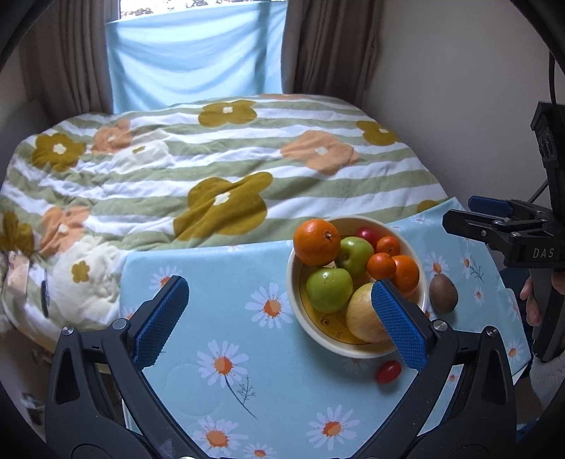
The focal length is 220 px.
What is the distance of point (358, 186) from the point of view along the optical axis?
2.225 feet

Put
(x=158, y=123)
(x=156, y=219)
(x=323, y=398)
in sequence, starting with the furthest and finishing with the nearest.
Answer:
1. (x=158, y=123)
2. (x=156, y=219)
3. (x=323, y=398)

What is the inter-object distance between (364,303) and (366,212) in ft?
1.490

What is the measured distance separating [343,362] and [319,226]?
173mm

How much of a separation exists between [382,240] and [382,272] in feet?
0.260

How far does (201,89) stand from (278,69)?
513 millimetres

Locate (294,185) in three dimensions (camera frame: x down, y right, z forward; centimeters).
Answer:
(-8.8, 3.8, 62.7)

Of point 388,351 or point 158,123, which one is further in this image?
point 158,123

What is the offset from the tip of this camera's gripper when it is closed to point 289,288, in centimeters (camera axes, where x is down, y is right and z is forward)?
(4.8, 0.9, 10.6)

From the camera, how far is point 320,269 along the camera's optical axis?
0.785 feet

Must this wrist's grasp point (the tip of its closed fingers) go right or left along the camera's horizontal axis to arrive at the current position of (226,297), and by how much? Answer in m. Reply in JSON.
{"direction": "left", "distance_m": 0.070}

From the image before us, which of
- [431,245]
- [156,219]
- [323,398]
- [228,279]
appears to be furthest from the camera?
[156,219]

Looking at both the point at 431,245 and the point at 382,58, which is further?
the point at 382,58

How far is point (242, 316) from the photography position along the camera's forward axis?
24.4 cm

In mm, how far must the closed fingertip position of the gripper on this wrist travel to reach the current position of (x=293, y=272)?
129

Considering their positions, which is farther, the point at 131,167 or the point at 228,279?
the point at 131,167

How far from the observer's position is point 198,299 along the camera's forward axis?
9.83 inches

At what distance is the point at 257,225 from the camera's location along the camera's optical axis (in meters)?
0.541

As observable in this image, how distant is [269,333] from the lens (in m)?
0.233

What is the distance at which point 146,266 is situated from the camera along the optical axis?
0.266 meters

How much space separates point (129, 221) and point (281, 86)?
123.6 centimetres

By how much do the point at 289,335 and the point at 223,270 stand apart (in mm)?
121

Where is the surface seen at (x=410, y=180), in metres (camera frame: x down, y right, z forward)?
(-0.128, 0.472, 0.688)

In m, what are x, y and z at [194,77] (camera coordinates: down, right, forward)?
(-0.859, -0.540, 1.071)

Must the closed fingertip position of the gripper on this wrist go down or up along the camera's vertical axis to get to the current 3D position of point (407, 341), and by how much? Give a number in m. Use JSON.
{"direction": "down", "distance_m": 0.017}

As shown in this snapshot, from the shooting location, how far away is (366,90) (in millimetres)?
1190

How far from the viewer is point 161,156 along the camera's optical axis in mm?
691
